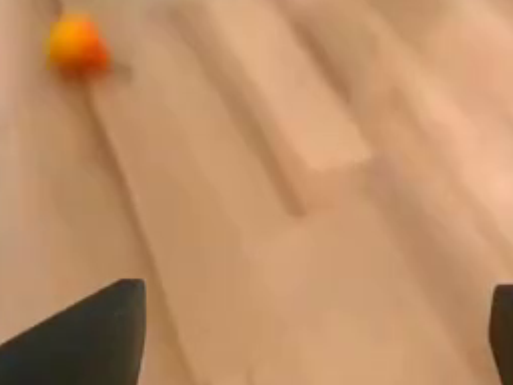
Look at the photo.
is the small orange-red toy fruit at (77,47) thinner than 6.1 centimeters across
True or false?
True.
